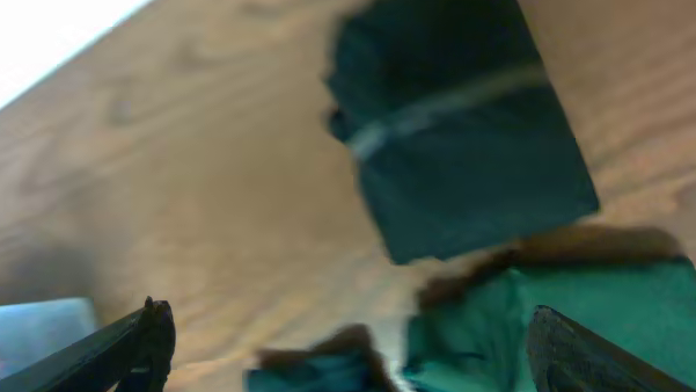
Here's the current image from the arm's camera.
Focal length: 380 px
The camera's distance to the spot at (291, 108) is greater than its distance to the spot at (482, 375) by nine centimetres.
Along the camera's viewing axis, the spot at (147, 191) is thirty-five centimetres out.
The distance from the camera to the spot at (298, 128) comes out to thirty centimetres.
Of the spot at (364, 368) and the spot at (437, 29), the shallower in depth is the spot at (437, 29).
